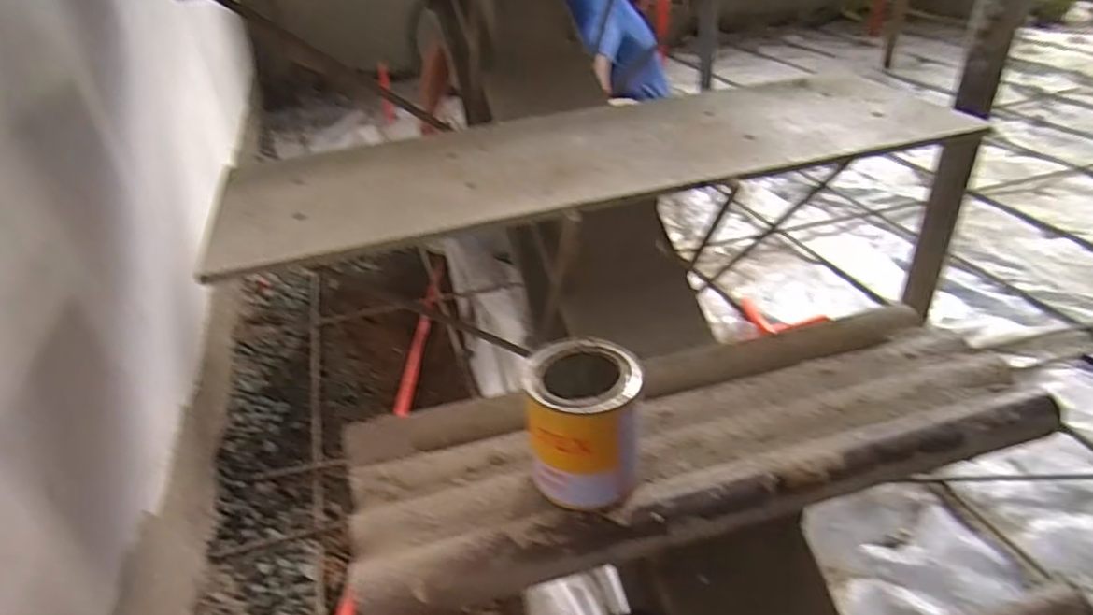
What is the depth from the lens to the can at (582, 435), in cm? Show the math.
Opposite edges: (584, 337), (584, 511)
Physical size parallel to the image plane: about 13.0 cm
Apparent size = 511 - 337 = 174 px
Focal length: about 670 px
Distance = focal length * physical size / apparent size = 670 * 13.0 / 174 = 50.1 cm
